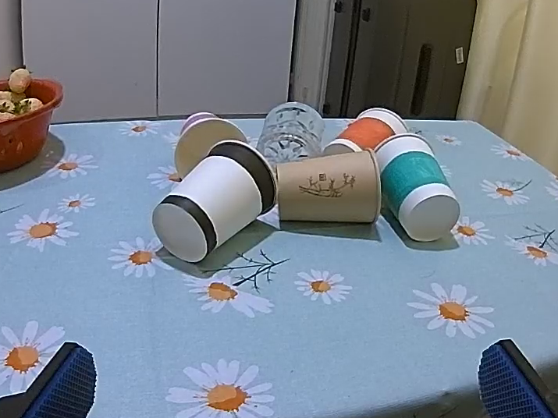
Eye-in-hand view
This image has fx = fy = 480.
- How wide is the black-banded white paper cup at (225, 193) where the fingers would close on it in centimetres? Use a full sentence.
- The real-world width of the black-banded white paper cup at (225, 193) is close to 6.0 cm.
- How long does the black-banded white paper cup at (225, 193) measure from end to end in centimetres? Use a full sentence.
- The maximum extent of the black-banded white paper cup at (225, 193) is roughly 11.0 cm.
